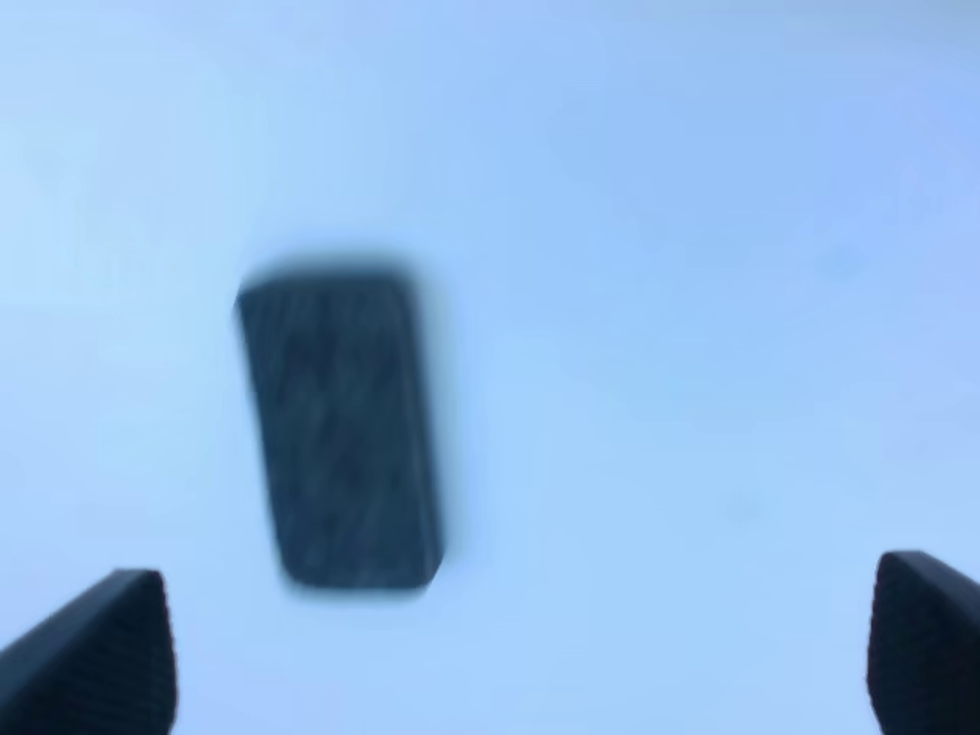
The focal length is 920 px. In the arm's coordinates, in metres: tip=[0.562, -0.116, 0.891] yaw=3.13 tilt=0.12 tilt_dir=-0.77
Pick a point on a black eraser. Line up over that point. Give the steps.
Black eraser: pixel (331, 337)
Going straight down, the gripper lands at: (547, 298)
Error right in the image ~ -0.067 m
Error up in the image ~ -0.010 m
Image right, in the arm's axes = (cos(yaw), sin(yaw)) = (cos(3.13), sin(3.13)) = (-1.000, 0.012)
Image up, in the arm's axes = (-sin(yaw), cos(yaw)) = (-0.012, -1.000)
Move = error right * image right + error up * image up = -0.067 * (-1.000, 0.012) + (-0.010) * (-0.012, -1.000) = (0.067, 0.009) m
Target = tip + move = (0.562, -0.116) + (0.067, 0.009) = (0.629, -0.107) m
Length of the move = sqrt(0.067**2 + 0.009**2) = 0.068 m
Already lined up (within 0.02 m)? 0.068 >= 0.02, so no
